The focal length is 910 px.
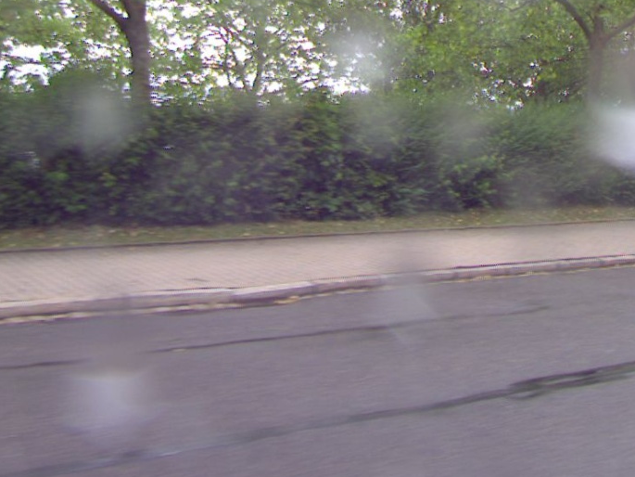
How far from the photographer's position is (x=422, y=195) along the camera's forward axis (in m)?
16.7

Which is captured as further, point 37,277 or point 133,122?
point 133,122

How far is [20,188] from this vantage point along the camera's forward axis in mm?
12981

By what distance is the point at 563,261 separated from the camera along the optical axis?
1227 centimetres

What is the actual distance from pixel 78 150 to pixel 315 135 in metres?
3.89

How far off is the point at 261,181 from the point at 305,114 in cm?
139

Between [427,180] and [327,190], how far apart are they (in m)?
1.95

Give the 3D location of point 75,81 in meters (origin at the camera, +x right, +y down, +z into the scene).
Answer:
(-3.64, -2.26, 13.39)

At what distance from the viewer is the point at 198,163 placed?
45.9ft

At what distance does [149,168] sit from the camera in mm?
13691

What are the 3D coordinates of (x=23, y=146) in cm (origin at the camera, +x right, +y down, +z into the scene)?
(-426, -127, 1300)

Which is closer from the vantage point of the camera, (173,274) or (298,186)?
(173,274)

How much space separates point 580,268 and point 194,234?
17.0 feet

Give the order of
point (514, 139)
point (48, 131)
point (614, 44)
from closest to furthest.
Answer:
1. point (48, 131)
2. point (514, 139)
3. point (614, 44)

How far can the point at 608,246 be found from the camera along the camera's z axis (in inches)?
513

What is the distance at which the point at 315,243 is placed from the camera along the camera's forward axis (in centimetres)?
1264

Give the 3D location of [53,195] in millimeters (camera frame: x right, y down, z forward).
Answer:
(-3858, -597, 13182)

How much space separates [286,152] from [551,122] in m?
5.90

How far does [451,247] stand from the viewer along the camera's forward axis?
12.8m

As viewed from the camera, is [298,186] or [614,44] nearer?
[298,186]

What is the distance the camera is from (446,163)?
1644cm

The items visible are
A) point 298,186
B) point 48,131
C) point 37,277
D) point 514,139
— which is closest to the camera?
point 37,277

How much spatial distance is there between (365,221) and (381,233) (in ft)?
2.97
